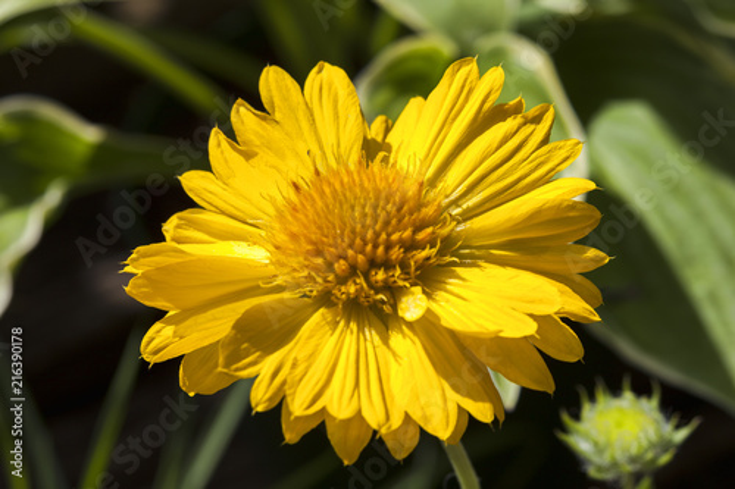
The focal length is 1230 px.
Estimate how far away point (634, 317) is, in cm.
32.4
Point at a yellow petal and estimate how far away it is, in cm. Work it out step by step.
Location: (197, 273)
Opposite edges: (131, 279), (274, 269)
Size in pixels = sqrt((274 - 131)**2 + (279 - 269)**2) = 143 px
Real size ~ 2.3 cm
Distance from the camera = focal length * real size / size in pixels = 1230 * 2.3 / 143 = 19.8 cm
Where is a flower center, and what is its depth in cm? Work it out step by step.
Location: (360, 237)
Opposite edges: (268, 237), (450, 234)
Size in pixels = sqrt((450 - 268)**2 + (237 - 234)**2) = 182 px
Real size ~ 3.1 cm
Distance from the camera = focal length * real size / size in pixels = 1230 * 3.1 / 182 = 21.0 cm
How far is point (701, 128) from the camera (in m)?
0.348
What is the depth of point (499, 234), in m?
0.205
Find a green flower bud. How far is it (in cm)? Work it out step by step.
Location: (624, 435)
Opposite edges: (557, 433), (688, 435)
Size in pixels = sqrt((688 - 557)**2 + (435 - 433)**2) = 131 px
Real size ~ 2.5 cm
Distance from the camera = focal length * real size / size in pixels = 1230 * 2.5 / 131 = 23.5 cm
